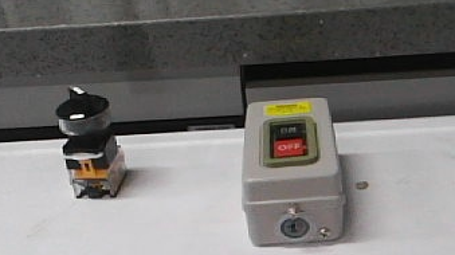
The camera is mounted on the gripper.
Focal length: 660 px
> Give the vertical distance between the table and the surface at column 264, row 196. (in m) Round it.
~0.04 metres
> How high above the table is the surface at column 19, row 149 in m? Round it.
~0.00 metres
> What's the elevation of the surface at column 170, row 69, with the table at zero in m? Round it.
~0.05 metres
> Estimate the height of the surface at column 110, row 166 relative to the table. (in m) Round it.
~0.02 metres
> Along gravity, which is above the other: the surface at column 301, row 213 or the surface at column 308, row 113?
the surface at column 308, row 113
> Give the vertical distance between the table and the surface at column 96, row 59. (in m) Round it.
~0.07 metres
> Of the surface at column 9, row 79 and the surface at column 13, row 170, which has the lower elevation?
the surface at column 13, row 170
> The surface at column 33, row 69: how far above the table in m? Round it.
~0.06 metres
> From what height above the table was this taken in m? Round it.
~0.25 metres
